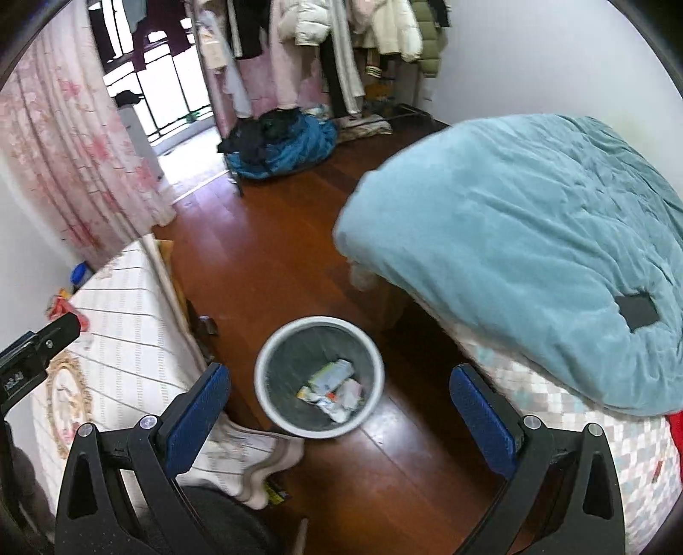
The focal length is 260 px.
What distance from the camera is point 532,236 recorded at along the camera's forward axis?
30.1 cm

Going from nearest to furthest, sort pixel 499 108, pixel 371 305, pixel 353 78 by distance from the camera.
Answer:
pixel 371 305 < pixel 353 78 < pixel 499 108

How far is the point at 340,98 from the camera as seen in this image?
108.6 cm

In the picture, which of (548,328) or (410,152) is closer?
(548,328)

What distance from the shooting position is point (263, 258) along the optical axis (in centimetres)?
101.5

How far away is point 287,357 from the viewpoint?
585mm

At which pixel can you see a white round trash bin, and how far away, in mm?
[264, 397], 468 mm

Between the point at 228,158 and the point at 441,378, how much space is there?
140.1cm

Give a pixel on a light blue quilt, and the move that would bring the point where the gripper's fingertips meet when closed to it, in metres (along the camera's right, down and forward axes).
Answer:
(534, 238), offset (0.280, -0.110, 0.171)

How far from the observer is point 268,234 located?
1088 millimetres

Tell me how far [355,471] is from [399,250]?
0.600m

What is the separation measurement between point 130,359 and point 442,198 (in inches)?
22.46

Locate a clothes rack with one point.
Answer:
[324,51]

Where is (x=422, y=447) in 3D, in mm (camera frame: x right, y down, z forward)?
(231, 438, 615)

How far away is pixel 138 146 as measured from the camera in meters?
1.231

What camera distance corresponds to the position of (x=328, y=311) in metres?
0.873

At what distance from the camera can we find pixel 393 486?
56.0 centimetres

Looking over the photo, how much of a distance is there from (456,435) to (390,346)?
0.344m

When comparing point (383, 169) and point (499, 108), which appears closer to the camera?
point (383, 169)

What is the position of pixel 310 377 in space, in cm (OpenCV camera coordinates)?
(-7.8, 23.5, 68.1)
